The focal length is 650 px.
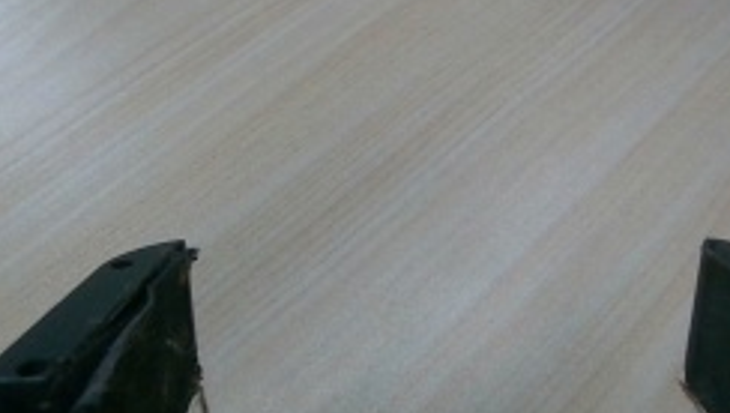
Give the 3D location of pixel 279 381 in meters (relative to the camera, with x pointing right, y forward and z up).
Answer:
(-0.018, 0.138, -0.037)

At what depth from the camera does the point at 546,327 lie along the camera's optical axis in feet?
0.46

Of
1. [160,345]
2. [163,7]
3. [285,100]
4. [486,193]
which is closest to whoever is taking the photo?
[160,345]

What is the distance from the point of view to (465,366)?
13.6 cm

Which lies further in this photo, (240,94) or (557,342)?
(240,94)

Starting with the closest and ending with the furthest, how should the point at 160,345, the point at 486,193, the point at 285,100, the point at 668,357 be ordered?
the point at 160,345
the point at 668,357
the point at 486,193
the point at 285,100

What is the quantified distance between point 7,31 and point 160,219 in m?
0.09

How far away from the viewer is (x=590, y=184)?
0.16 metres

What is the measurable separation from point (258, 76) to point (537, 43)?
79 millimetres

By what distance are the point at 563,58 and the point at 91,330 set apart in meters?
0.15

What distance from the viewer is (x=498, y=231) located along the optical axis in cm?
15.3

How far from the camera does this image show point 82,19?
0.21 m

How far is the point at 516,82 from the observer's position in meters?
0.18

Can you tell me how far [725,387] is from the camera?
0.09 m

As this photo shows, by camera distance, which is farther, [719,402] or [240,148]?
[240,148]

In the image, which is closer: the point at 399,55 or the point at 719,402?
the point at 719,402

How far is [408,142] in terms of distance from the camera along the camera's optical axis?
16.9 cm

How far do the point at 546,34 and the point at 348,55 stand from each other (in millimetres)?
57

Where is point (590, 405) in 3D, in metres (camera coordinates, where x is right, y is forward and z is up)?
(0.046, 0.129, -0.041)

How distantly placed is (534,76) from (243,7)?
9.1cm

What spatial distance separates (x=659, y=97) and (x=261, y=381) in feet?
0.41

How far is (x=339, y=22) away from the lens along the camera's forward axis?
195mm

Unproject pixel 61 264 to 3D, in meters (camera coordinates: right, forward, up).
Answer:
(-0.073, 0.158, -0.014)
